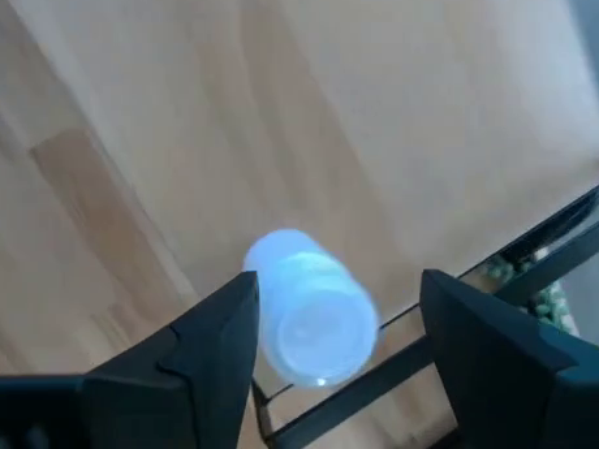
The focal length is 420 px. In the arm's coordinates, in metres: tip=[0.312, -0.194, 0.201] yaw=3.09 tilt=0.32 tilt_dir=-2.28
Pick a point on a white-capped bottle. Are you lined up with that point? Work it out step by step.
White-capped bottle: pixel (311, 311)
Where the gripper would land: (345, 284)
Offset right in the picture: about -0.010 m
Offset up in the picture: about -0.007 m
Picture right, in the arm's axes = (cos(yaw), sin(yaw)) = (cos(3.09), sin(3.09)) = (-0.999, 0.052)
Picture up, in the arm's axes = (-sin(yaw), cos(yaw)) = (-0.052, -0.999)
Move = offset right * picture right + offset up * picture up = -0.010 * (-0.999, 0.052) + (-0.007) * (-0.052, -0.999) = (0.010, 0.006) m
New position = tip + move = (0.312, -0.194) + (0.010, 0.006) = (0.322, -0.188) m
Distance to move = sqrt(0.010^2 + 0.006^2) = 0.012 m
Lined up (within 0.02 m)? 0.012 < 0.02, so yes
